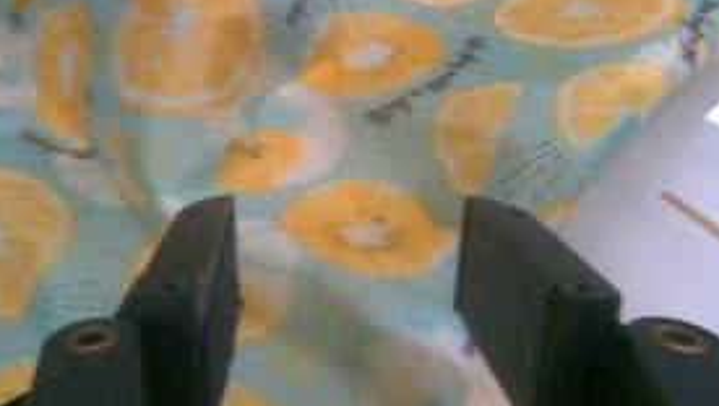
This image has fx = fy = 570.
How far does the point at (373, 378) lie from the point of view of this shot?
153mm

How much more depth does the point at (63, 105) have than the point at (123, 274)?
27mm

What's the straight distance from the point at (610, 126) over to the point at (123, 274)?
149mm

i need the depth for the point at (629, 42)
177mm

